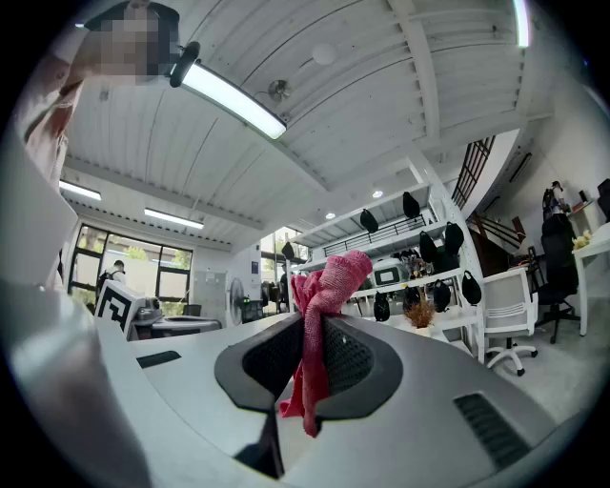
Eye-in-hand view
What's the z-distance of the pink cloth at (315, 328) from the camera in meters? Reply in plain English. About 0.09 m from the camera.
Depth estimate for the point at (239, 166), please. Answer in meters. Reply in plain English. Close to 1.85 m.
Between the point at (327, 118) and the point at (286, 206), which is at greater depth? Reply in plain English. It would be the point at (286, 206).
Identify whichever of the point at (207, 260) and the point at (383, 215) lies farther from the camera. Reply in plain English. The point at (207, 260), it's more distant.
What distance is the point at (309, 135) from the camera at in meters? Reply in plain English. Around 1.60 m.
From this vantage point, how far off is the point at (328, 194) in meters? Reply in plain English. Estimated at 2.48 m.
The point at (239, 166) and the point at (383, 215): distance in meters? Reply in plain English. They're about 2.12 m apart.
